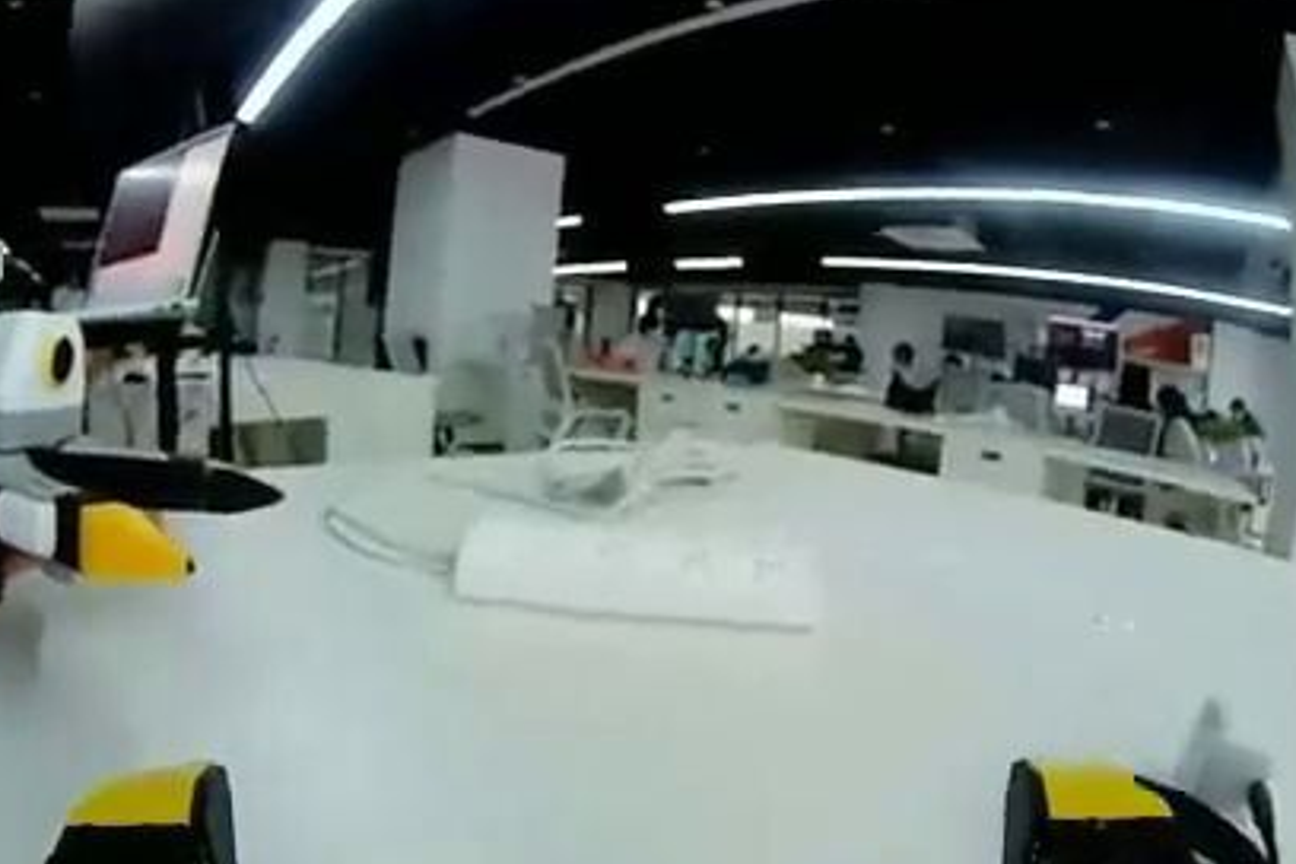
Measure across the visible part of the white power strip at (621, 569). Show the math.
Physical size ≈ 20.3 cm
Endpoints: (459, 556), (817, 585)
Size in the image = sqrt((817 - 459)^2 + (585 - 556)^2) = 359 px
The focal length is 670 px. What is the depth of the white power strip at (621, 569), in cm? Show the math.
Distance from the camera = focal length * physical size / size in the image = 670 * 20.3 / 359 = 37.9 cm
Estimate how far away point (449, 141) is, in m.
4.459
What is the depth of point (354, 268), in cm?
521.2
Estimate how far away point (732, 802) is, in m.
0.214
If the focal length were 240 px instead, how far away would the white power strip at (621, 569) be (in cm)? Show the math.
Distance from the camera = focal length * physical size / size in the image = 240 * 20.3 / 359 = 13.6 cm
